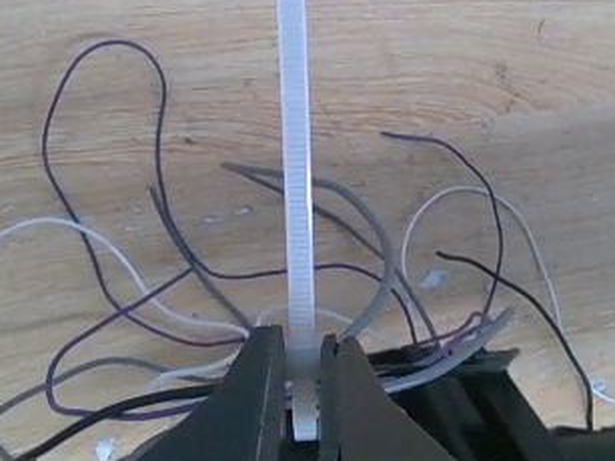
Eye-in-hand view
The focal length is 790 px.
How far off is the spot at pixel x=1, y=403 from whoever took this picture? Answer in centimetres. Approx. 31.9 cm.
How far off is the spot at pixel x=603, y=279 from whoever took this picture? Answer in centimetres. Approx. 44.9 cm.
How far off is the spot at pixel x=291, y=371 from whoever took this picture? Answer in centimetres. Approx. 11.9 cm.
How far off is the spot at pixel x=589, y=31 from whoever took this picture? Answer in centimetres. Approx. 48.2 cm.
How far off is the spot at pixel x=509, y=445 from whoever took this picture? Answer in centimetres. Approx. 19.1 cm.
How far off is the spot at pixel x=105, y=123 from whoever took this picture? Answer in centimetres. Approx. 35.9 cm.
